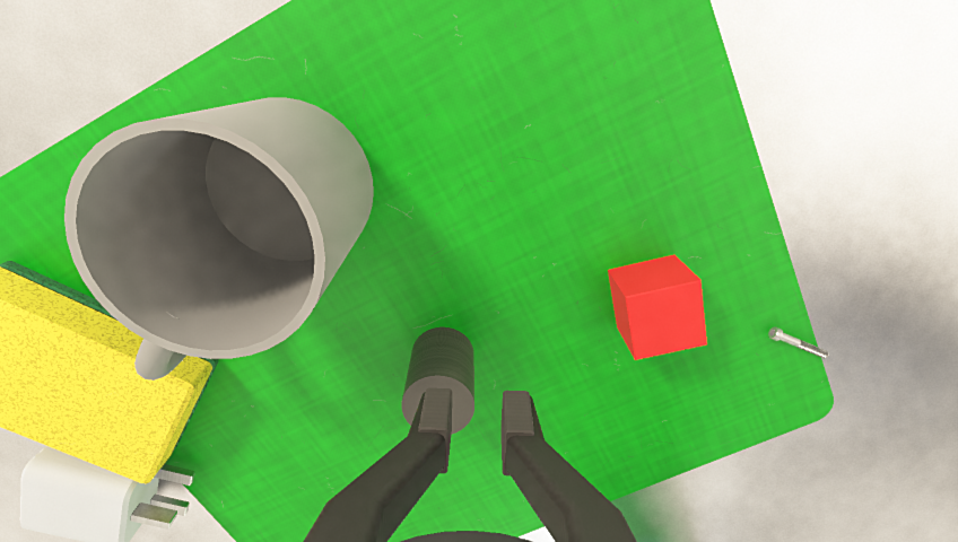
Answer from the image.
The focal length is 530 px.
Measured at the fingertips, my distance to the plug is 20.6 cm.
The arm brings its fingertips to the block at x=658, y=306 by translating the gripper 7.3 cm right, 0.9 cm up and 5.8 cm forward.
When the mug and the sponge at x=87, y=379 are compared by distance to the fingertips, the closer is the mug.
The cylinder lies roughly 5.4 cm from the fingertips.
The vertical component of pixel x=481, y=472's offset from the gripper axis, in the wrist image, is 10.4 cm down.
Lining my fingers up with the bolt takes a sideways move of 15.1 cm right.
